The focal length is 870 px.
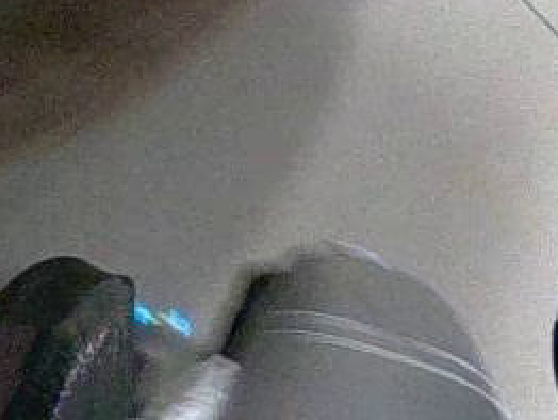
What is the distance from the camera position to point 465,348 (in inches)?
9.43

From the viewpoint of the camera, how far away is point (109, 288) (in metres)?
0.093

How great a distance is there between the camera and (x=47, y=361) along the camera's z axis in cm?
7.4

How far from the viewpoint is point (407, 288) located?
270 millimetres

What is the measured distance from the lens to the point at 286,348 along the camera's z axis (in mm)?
220

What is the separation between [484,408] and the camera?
0.686ft

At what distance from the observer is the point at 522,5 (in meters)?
0.787
